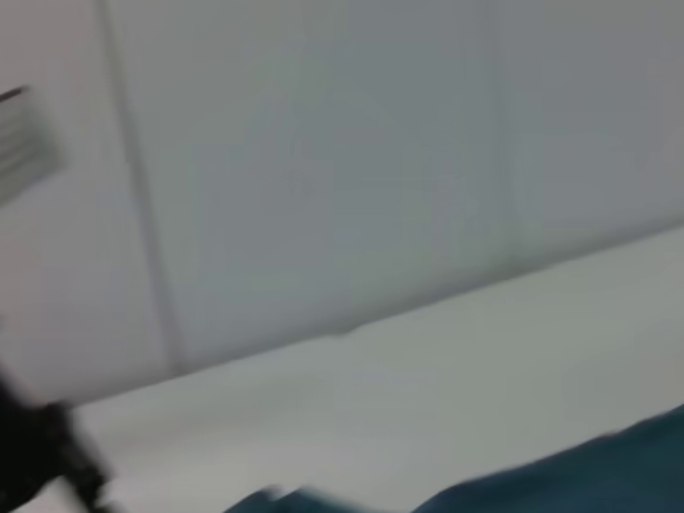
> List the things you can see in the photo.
pale panelled wall, white surface, dark teal fabric-like material, dark object, grey striped item
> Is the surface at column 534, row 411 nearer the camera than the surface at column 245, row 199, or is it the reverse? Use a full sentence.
Of the surface at column 534, row 411 and the surface at column 245, row 199, the camera is closer to the surface at column 534, row 411.
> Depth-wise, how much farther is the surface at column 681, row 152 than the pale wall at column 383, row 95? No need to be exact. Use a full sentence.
Compared with the pale wall at column 383, row 95, the surface at column 681, row 152 is farther from the lens by 18 centimetres.
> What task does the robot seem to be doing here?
No clear task can be made out from this blurry view.
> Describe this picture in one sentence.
A blurry, tilted view shows a pale panelled wall above a plain white surface, with dark teal material along the bottom right, a dark object at the lower left and part of a grey striped item at the left edge.
